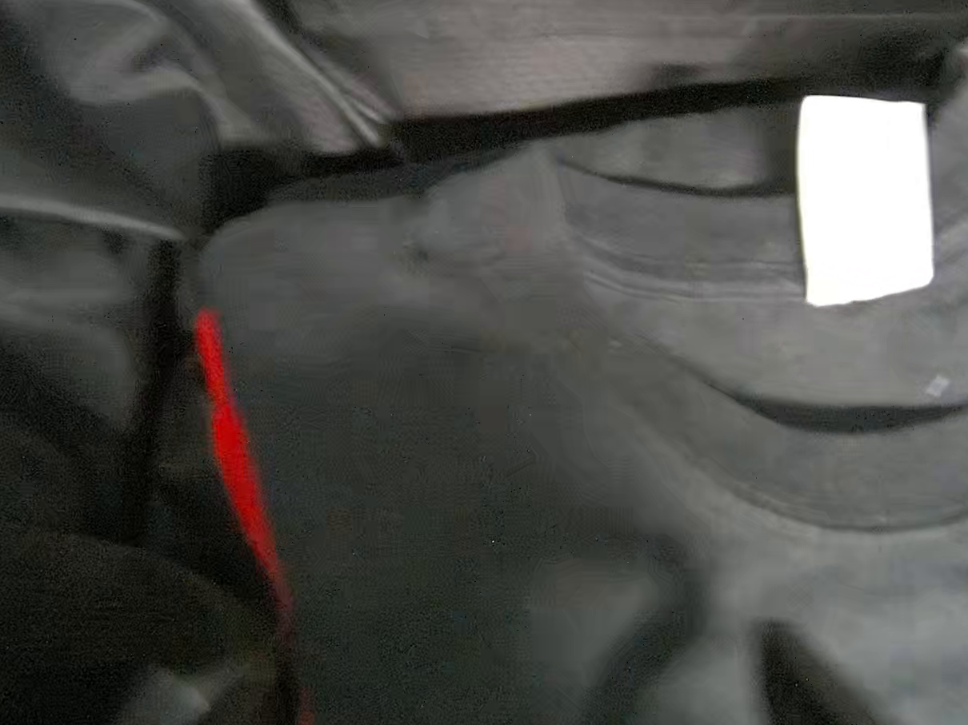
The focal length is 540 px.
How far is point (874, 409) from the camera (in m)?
0.131
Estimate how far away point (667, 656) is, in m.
0.107
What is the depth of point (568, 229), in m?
0.125
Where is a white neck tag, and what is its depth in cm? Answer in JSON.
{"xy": [864, 165], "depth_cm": 13.2}
